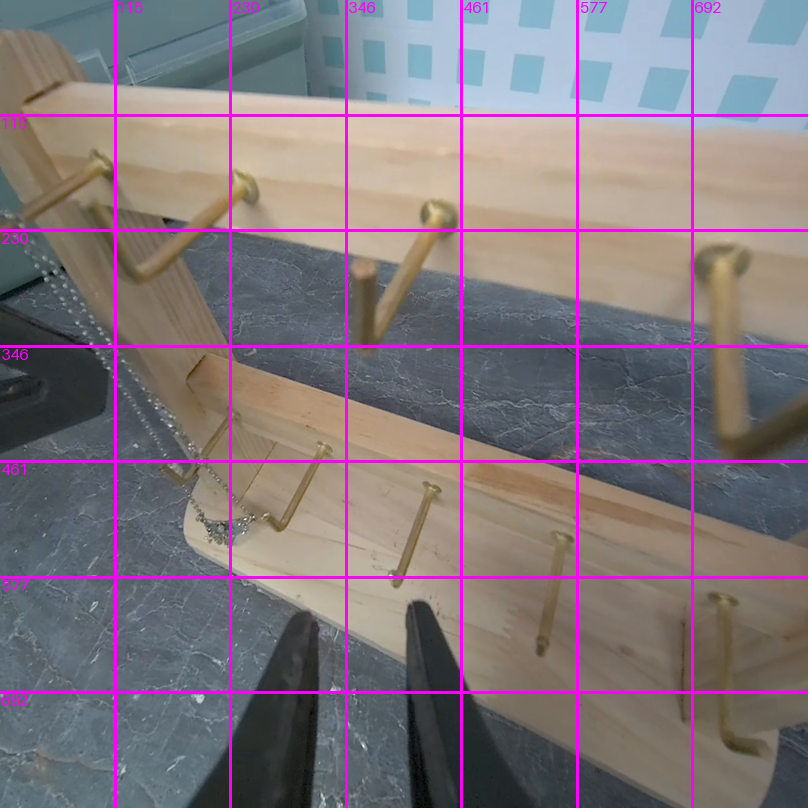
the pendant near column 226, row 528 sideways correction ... left by 65 mm
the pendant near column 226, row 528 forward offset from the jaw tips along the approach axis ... 106 mm
